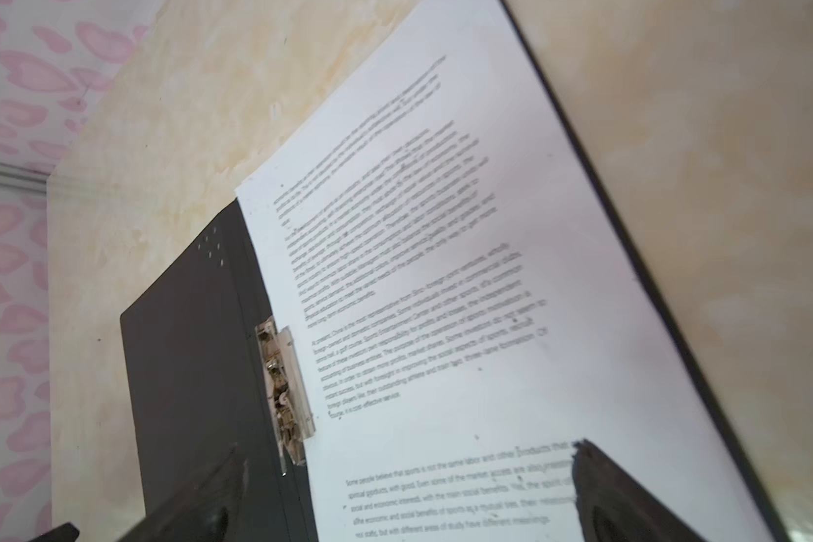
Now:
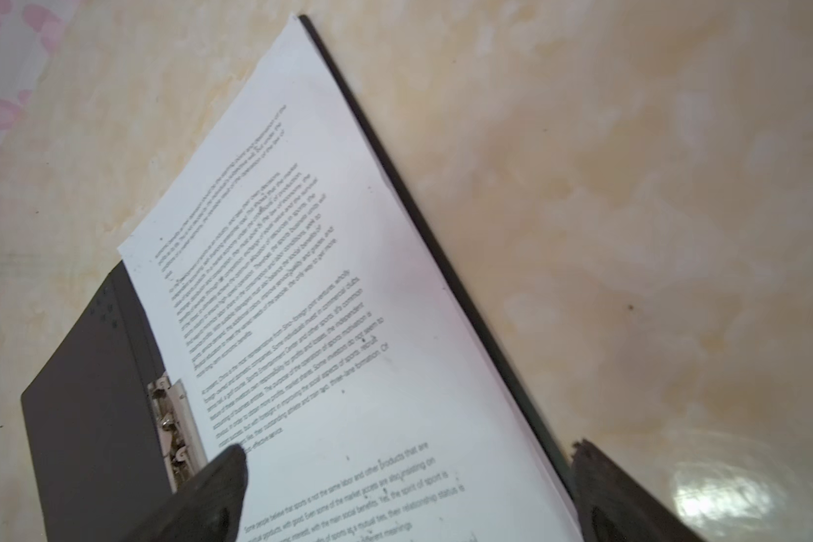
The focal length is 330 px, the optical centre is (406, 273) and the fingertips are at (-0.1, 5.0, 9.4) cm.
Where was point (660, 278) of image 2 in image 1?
out of view
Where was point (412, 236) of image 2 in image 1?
[596, 217]
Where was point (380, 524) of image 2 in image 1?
[509, 511]
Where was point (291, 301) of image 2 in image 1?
[427, 267]
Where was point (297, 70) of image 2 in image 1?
[464, 18]
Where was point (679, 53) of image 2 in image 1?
out of view
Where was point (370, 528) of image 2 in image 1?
[496, 512]
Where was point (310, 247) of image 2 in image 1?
[460, 213]
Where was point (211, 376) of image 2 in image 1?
[323, 329]
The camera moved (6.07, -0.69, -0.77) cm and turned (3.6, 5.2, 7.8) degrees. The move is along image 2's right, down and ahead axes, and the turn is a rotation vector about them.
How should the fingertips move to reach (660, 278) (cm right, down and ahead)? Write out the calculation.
In image 1: out of view, so can't triangulate
Depth by eye ≈ 11.2 cm
Right of the camera = (x − centre x) × depth ÷ focal length = (660 − 406) × 11.2 ÷ 330 = 8.6 cm
Down from the camera = (y − centre y) × depth ÷ focal length = (278 − 273) × 11.2 ÷ 330 = 0.2 cm
Offset = (right, down, depth) − fingertips = (8.6, 0.2, 11.2) − (-0.1, 5.0, 9.4) = (8.7, -4.8, 1.8) cm
If I closed now, would that point be between the fingertips? no
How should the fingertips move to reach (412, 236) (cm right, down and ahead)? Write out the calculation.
In image 1: (596, 217)
Lens distortion: small
Corrected for the turn = (596, 217) rotated by (-3.6, -5.2, -7.8) degrees = (549, 218)
Disparity in x = 549 − 412 = 137 px
Pixels from centre = 549 − 406 = 143 px
Depth = (focal length × move right − pixels from centre × move ahead) ÷ disparity = (330 × 6.07 − 143 × (-0.77)) ÷ 137 = (2003.1 − (-110.11)) ÷ 137 = 2113.21 ÷ 137 = 15.4 cm
Right of the camera = (x − centre x) × depth ÷ focal length = (412 − 406) × 15.4 ÷ 330 = 0.3 cm
Down from the camera = (y − centre y) × depth ÷ focal length = (236 − 273) × 15.4 ÷ 330 = -1.7 cm
Offset = (right, down, depth) − fingertips = (0.3, -1.7, 15.4) − (-0.1, 5.0, 9.4) = (0.4, -6.7, 6.0) cm
If I closed now, would that point be between the fingertips? no
